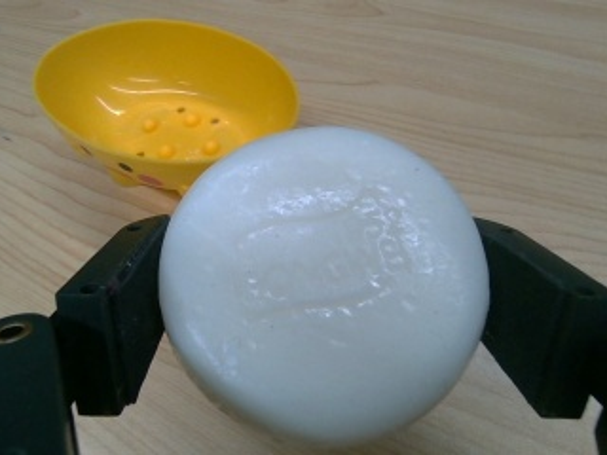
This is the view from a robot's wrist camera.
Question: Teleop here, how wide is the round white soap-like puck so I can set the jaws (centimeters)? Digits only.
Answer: 6.1

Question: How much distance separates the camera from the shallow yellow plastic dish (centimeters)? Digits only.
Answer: 20.4

